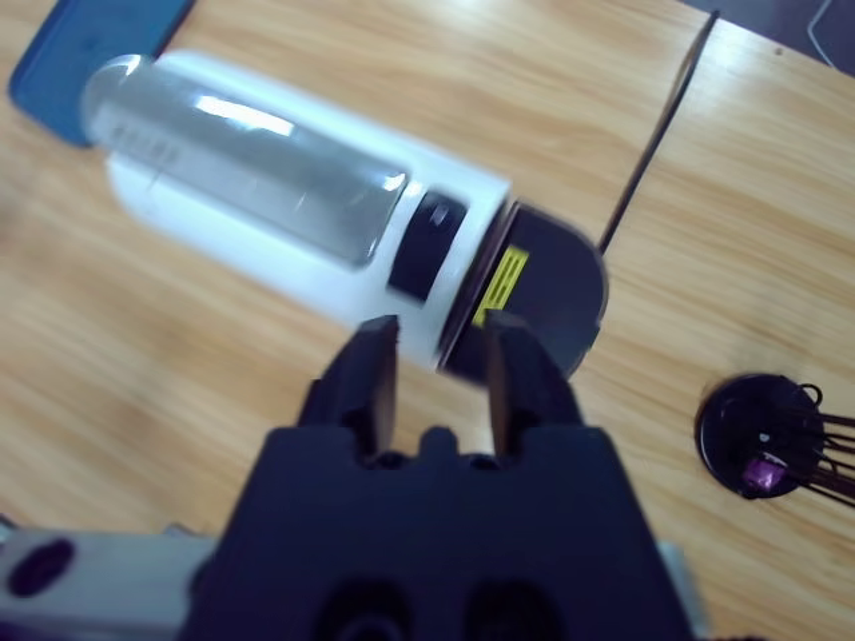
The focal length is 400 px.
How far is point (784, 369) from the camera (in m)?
0.36
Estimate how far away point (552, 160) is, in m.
0.39
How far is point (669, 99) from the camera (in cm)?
37.8
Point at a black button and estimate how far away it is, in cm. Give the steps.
Position in the image: (429, 245)
Opposite edges: (402, 293), (447, 196)
Apparent span = sqrt((447 - 402)^2 + (293 - 196)^2) = 107 px
Real span: about 4.6 cm
Depth = focal length * real span / apparent span = 400 * 4.6 / 107 = 17.2 cm
